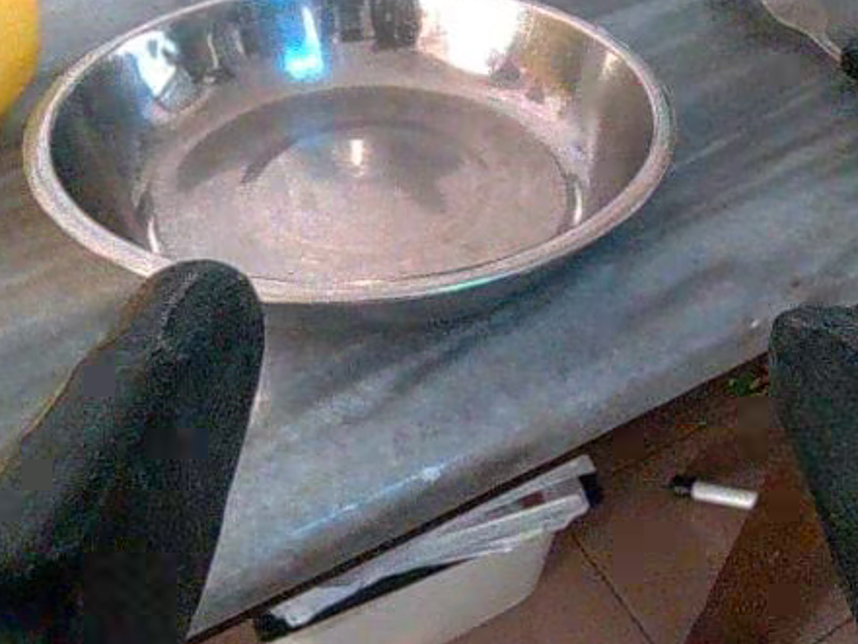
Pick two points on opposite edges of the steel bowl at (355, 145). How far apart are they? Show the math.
Real span ≈ 15.2 cm
Endpoints: (34, 116), (661, 173)
Apparent span = √((661 − 34)² + (173 − 116)²) = 630 px
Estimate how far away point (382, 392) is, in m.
0.170
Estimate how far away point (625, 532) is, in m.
0.909
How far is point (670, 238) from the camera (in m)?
0.213
